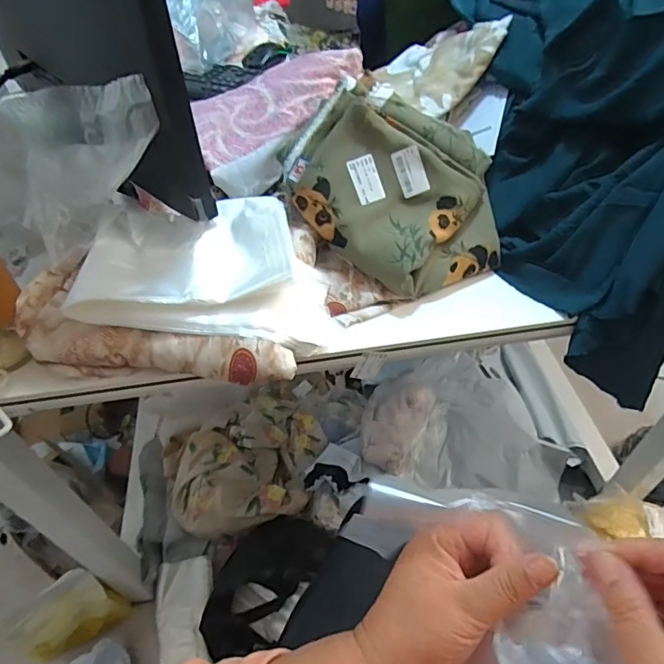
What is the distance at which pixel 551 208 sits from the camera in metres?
0.548

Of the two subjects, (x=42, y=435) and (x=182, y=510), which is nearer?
(x=182, y=510)

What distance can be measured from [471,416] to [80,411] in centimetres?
96.5

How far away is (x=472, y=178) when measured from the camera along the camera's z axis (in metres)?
0.550

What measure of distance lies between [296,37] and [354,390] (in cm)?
181.3

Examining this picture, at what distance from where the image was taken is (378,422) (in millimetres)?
1089

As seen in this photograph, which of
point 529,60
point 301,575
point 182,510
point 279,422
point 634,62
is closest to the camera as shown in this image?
point 634,62

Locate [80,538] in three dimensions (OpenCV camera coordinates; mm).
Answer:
(-504, 413, 989)

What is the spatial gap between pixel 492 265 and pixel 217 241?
305 mm

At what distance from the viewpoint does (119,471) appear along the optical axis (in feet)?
3.816

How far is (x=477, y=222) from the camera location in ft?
1.847

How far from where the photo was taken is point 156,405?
3.697ft

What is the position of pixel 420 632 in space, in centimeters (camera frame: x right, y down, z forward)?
(4.9, 16.6, 27.3)

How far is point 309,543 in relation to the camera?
90.9 cm

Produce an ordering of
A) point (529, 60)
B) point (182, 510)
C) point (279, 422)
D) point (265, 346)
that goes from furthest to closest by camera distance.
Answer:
point (279, 422), point (182, 510), point (529, 60), point (265, 346)

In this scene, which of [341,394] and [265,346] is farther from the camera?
[341,394]

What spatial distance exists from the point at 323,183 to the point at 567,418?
2.890 feet

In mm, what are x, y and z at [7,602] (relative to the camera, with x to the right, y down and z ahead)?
(-706, 588, 1072)

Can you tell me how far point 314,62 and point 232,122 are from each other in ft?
0.411

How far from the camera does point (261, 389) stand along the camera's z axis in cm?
121.9

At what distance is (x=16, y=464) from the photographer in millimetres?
968

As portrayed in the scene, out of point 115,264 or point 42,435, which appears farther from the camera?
point 42,435

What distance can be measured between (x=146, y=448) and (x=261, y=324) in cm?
77.8
